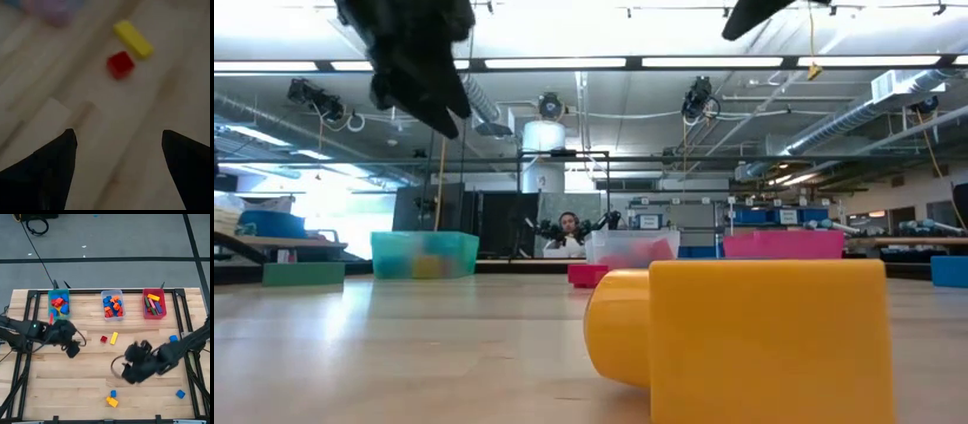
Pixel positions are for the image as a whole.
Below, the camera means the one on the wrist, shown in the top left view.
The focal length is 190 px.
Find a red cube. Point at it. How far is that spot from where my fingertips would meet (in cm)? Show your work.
Where the fingertips would meet: pixel (122, 139), depth ~ 11.0 cm
Red cube: pixel (120, 64), depth ~ 28.1 cm
Forward = object depth - fingertip depth = 28.1 - 11.0 = 17.1 cm
Right of the fingertips ~ 1.3 cm
Down from the fingertips ~ -8.2 cm
Distance = sqrt(forward**2 + right**2 + down**2) = sqrt(17.1**2 + 1.3**2 + (-8.2)**2) = 19.0 cm
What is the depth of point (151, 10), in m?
0.347
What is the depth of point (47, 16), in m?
0.303
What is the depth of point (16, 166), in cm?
6.4
